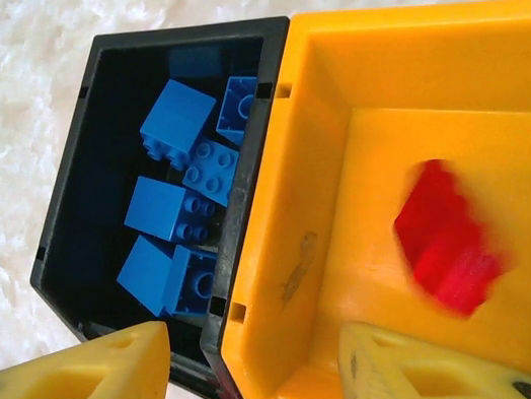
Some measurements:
Swinging the camera left or right would put the orange-yellow bin at [496, 146] farther from the centre of view. Which is it? Answer in JSON.
=> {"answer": "left"}
The black bin at [69, 207] would end up on which side, right or left, if the picture were turned through 180°? Answer in JSON.
=> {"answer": "right"}
